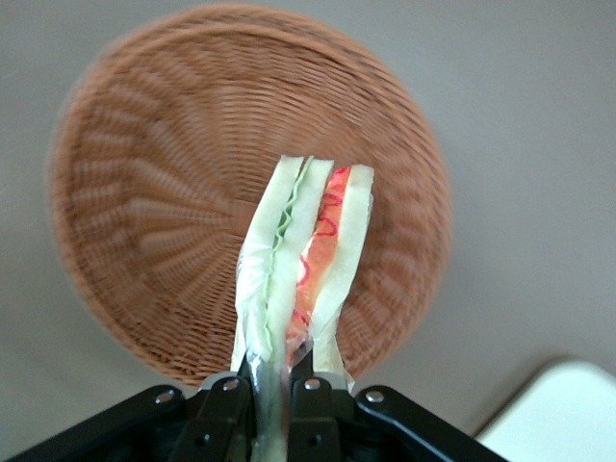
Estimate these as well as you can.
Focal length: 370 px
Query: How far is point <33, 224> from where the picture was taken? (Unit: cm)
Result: 34.2 centimeters
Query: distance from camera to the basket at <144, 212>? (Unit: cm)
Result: 31.9 centimeters
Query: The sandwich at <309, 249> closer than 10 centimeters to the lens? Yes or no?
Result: no
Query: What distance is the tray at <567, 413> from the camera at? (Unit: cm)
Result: 35.3 centimeters
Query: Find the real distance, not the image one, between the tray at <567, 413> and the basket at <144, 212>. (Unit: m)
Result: 0.431 meters
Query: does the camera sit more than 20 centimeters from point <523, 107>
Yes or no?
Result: yes
